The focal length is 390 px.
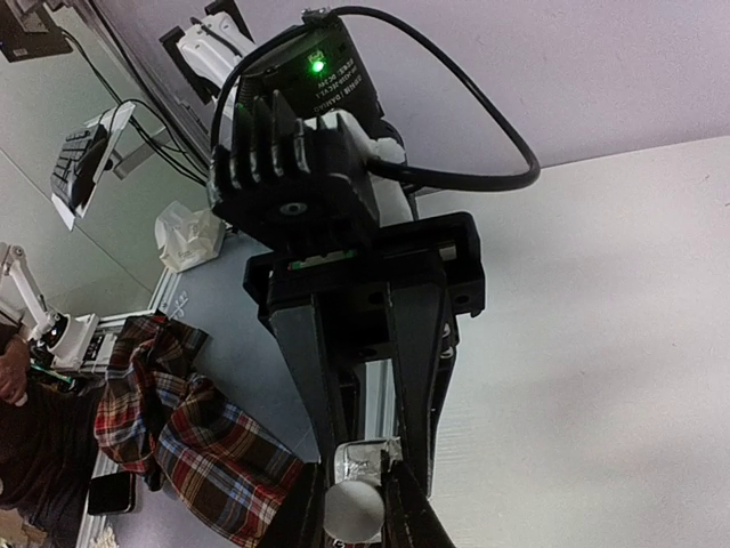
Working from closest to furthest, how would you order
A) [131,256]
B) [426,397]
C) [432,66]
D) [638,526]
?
[426,397], [638,526], [432,66], [131,256]

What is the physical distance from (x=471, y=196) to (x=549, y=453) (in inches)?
16.07

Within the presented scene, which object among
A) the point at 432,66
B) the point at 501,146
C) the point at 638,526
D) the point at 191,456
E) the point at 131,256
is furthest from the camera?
the point at 131,256

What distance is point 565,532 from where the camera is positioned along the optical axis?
28.7 cm

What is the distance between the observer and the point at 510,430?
1.240 feet

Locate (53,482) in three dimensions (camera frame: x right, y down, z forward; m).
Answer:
(-0.656, 0.447, 0.590)

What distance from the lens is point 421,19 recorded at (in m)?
0.45

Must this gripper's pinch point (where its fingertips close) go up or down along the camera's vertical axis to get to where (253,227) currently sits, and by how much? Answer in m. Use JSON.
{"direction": "up", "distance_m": 0.064}

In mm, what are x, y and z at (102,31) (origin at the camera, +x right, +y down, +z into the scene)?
(-395, -378, 439)

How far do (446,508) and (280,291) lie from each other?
1.095 ft

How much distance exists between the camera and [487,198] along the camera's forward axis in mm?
593

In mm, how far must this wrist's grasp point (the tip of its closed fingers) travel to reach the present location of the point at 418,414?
38

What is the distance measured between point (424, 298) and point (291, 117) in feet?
0.27

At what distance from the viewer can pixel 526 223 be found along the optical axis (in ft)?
1.75

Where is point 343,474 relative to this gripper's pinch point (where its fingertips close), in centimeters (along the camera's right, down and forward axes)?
(-0.6, 1.1, 1.8)

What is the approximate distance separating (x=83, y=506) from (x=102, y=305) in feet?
4.99

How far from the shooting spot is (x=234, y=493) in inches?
15.49

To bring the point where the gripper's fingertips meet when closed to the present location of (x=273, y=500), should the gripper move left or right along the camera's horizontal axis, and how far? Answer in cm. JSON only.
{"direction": "left", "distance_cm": 9.2}

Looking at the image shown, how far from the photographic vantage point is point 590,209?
1.629ft

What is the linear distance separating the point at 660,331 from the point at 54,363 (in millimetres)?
1212

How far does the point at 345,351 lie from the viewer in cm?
15.9

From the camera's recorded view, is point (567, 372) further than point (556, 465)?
Yes

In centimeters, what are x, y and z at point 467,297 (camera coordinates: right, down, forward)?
(4.9, 1.0, 16.9)

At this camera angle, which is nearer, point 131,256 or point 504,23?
point 504,23

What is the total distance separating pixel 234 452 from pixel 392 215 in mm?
432

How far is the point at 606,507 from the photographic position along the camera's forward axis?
283mm

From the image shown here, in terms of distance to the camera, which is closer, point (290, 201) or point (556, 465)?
point (290, 201)
